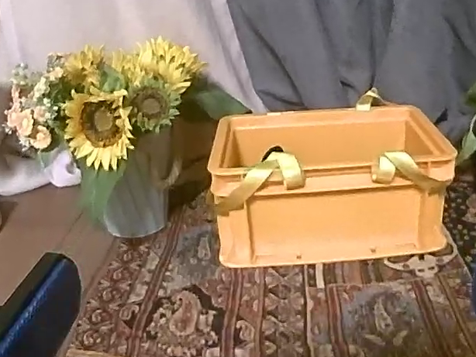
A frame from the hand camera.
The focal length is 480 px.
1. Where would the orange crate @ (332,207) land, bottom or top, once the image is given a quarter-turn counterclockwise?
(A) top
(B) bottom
(A) top
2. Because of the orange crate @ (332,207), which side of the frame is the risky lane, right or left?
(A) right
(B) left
(A) right
